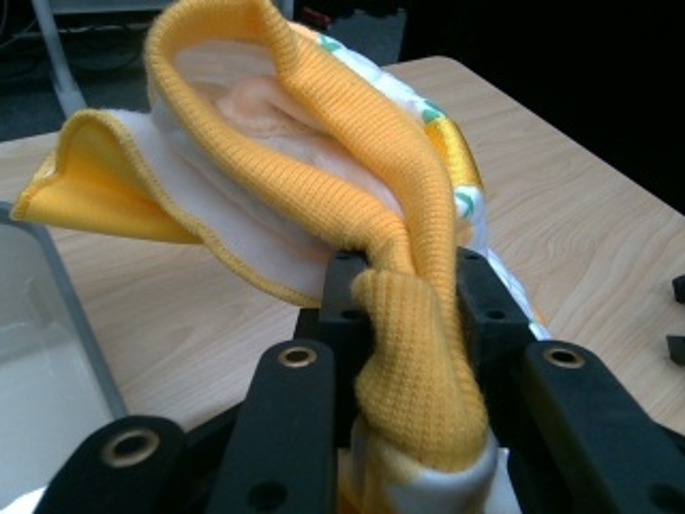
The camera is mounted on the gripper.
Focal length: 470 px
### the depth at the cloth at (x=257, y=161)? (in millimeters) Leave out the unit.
105

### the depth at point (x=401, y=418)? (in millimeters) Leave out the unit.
71

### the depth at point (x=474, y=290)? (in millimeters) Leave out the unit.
88

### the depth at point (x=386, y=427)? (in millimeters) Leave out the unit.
72

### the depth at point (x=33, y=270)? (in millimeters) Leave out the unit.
244

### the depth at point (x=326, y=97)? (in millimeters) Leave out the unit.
108

